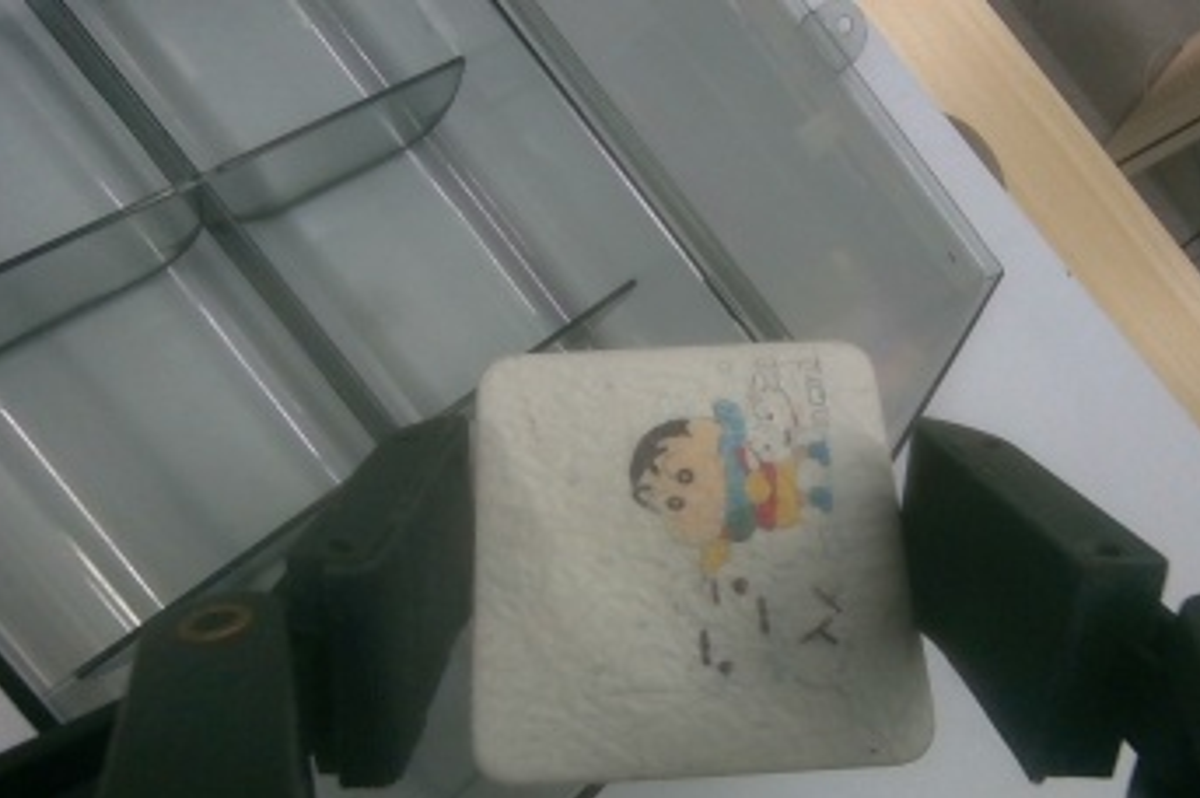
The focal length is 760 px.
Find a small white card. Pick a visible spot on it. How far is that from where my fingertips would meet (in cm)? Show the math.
Where the fingertips would meet: at (681, 464), depth ≈ 11.2 cm
Small white card: at (697, 642), depth ≈ 8.4 cm
Forward = object depth - fingertip depth = 8.4 - 11.2 = -2.8 cm
Right of the fingertips ≈ 0.0 cm
Down from the fingertips ≈ 1.8 cm
Total distance = √(forward² + right² + down²) = √((-2.8)² + 0.0² + 1.8²) = 3.3 cm
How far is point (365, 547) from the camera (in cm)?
6.7
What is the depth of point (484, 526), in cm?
8.8
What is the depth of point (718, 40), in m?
0.218
